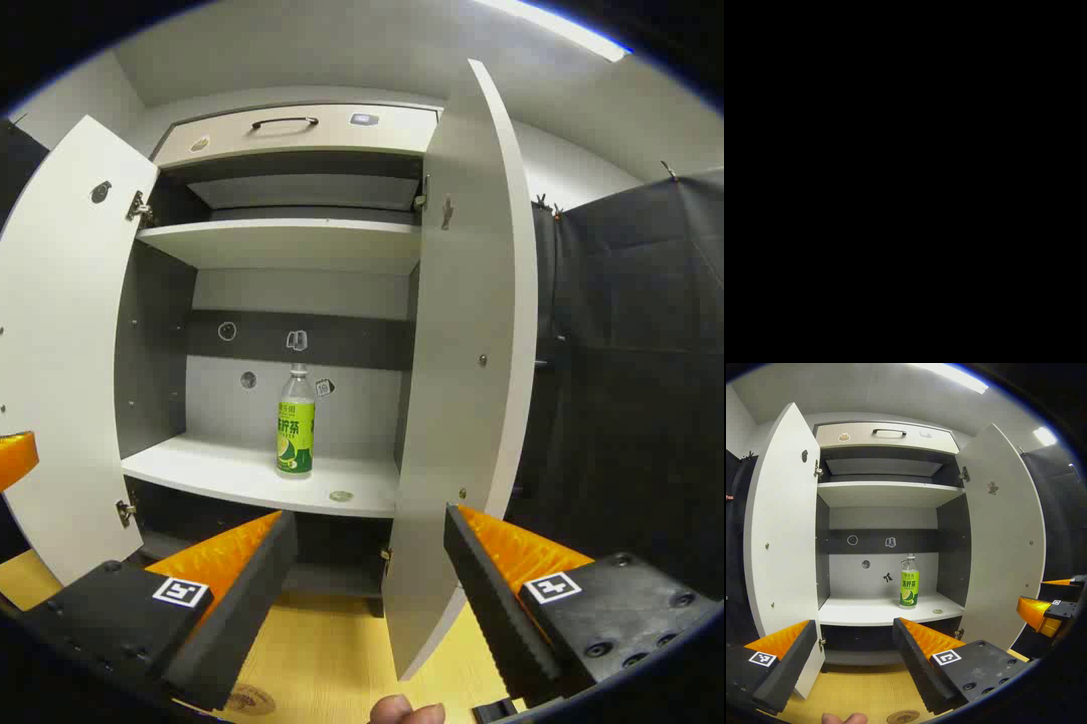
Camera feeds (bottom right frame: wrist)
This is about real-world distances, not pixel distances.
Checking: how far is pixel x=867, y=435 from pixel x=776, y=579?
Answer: 54.2 cm.
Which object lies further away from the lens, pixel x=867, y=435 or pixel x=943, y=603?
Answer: Pixel x=943, y=603.
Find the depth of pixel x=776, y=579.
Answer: 17.8 cm.
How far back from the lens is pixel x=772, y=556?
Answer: 16.9 cm.
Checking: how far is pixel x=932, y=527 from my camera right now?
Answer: 76.3 cm.
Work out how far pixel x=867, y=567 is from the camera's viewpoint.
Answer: 67.1 cm.
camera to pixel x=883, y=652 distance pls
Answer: 47.2 cm.
